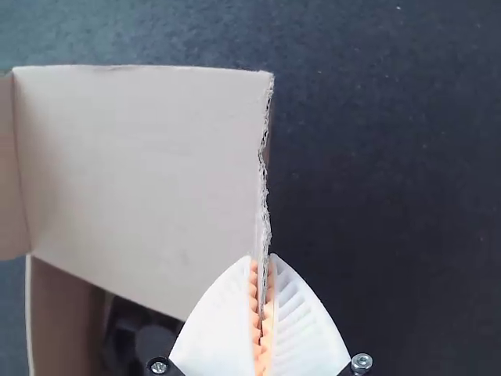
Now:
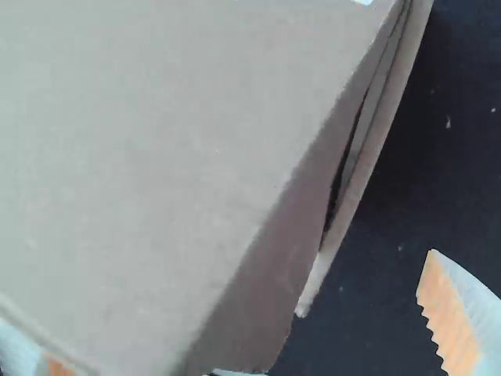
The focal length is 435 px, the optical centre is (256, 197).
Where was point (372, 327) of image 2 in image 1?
out of view
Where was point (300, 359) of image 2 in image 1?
out of view
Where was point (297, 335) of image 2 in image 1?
out of view
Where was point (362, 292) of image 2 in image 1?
out of view
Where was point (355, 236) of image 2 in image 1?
out of view
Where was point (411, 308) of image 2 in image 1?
out of view
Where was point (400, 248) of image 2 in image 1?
out of view
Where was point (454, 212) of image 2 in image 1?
out of view
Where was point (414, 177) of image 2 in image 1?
out of view
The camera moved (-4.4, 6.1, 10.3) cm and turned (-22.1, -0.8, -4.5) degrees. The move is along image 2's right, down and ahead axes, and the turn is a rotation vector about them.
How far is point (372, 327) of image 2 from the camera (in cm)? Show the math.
Match in image 1: out of view, so can't triangulate
Depth by eye ≈ 25.0 cm
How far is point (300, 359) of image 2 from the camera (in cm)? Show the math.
Match in image 1: out of view, so can't triangulate
Depth by eye ≈ 27.8 cm
